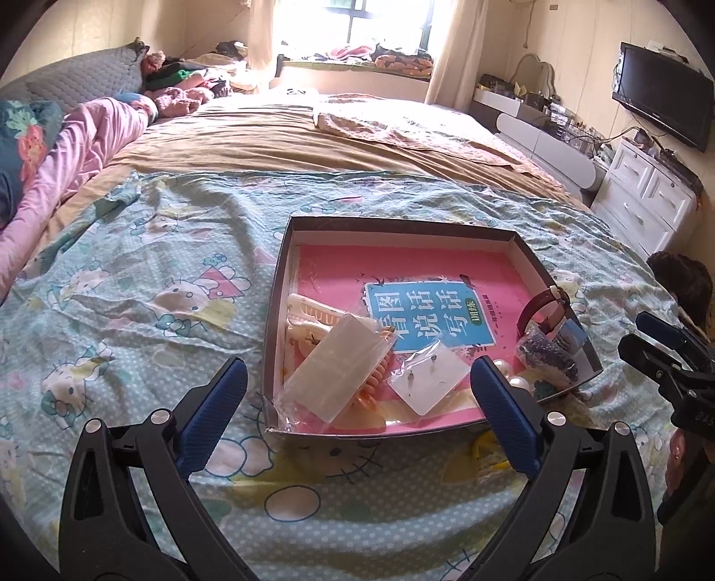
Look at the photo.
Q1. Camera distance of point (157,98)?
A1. 91.4 cm

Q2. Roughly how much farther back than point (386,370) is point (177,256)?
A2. 6.9 cm

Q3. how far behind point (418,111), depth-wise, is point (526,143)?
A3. 39.9 cm

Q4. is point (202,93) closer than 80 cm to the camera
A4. no

